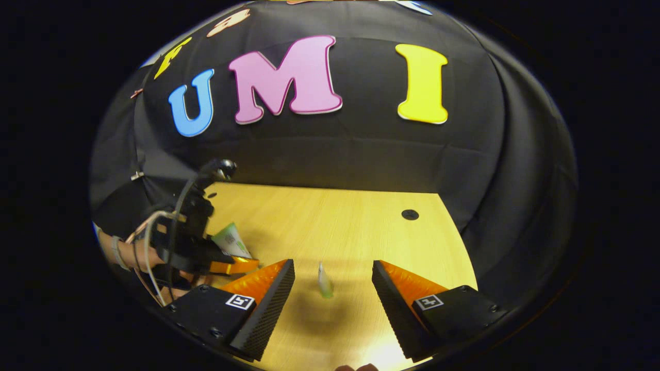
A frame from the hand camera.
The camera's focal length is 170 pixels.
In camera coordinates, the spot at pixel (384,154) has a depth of 47.3 cm.
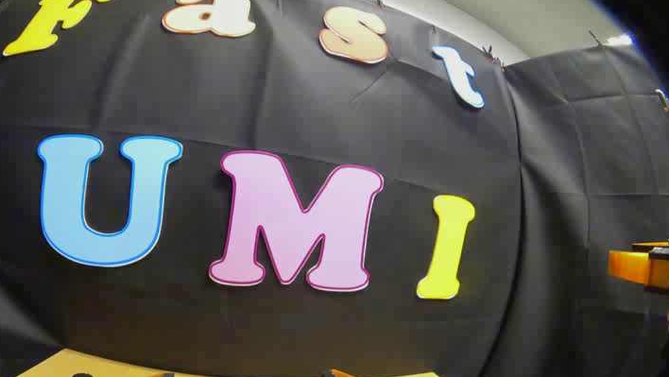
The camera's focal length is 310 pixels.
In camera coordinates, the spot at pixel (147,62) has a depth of 53.1 cm.
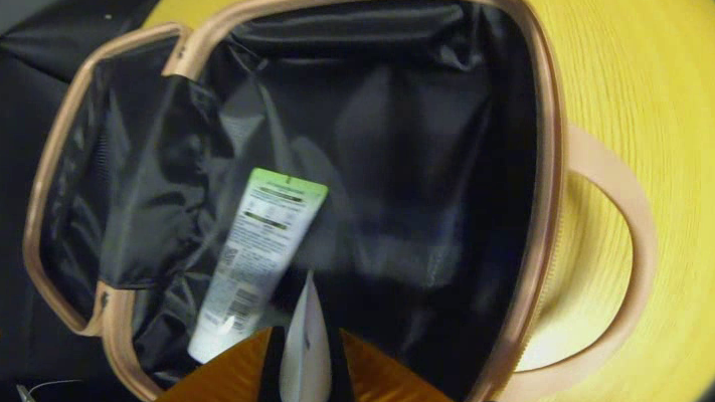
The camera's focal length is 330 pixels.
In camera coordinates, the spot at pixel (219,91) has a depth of 23.0 cm.
